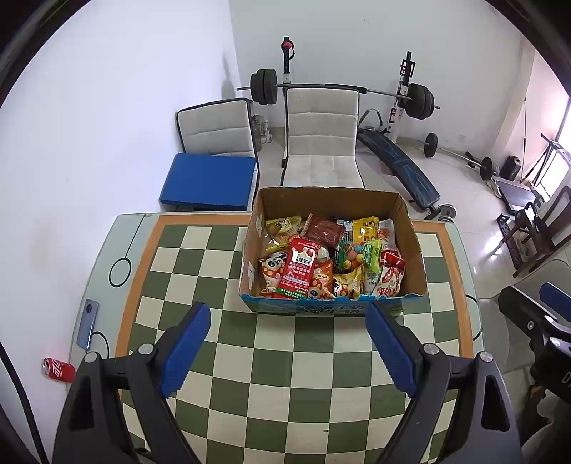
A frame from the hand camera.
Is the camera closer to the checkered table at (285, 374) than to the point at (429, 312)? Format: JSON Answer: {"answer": true}
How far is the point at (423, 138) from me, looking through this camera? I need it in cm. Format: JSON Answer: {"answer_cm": 215.2}
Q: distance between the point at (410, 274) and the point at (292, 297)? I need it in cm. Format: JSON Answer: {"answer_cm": 24.8}
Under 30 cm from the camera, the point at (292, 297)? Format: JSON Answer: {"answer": false}
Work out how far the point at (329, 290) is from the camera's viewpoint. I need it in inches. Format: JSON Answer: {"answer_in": 16.5}
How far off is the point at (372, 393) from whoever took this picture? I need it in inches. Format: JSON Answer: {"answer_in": 13.4}
